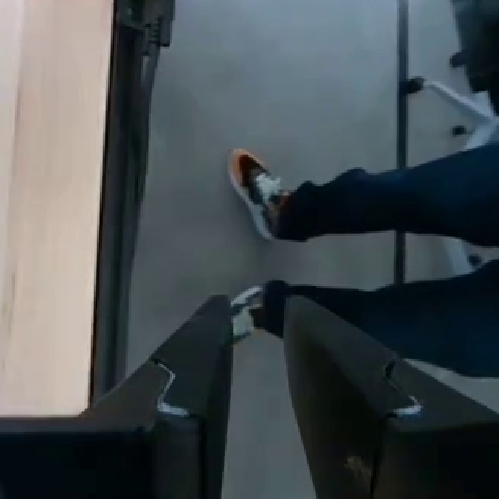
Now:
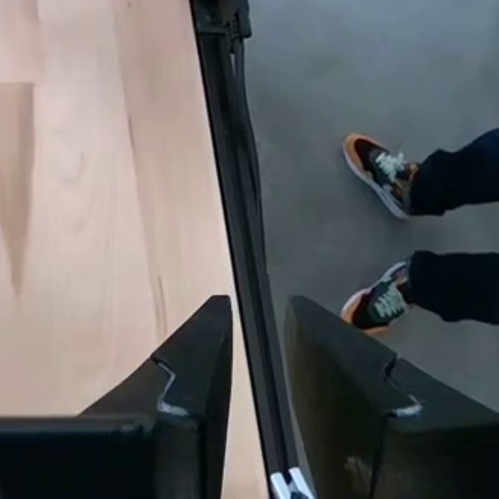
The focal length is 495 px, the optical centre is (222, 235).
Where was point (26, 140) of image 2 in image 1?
out of view
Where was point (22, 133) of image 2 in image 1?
out of view
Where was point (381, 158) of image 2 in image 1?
[260, 178]
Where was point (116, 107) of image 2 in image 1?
[7, 76]
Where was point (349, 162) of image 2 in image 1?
[231, 174]
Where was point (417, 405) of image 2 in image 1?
on the gripper
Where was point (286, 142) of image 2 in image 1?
[176, 140]
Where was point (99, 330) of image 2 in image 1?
out of view
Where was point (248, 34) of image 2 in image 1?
[167, 43]
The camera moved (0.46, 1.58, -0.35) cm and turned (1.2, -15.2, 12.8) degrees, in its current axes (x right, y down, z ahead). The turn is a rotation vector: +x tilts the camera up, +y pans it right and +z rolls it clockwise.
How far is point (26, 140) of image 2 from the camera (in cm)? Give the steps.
In image 1: out of view, so can't triangulate
Depth by eye ≈ 27.2 cm
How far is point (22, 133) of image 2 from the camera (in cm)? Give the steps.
In image 1: out of view, so can't triangulate
Depth by eye ≈ 27.2 cm
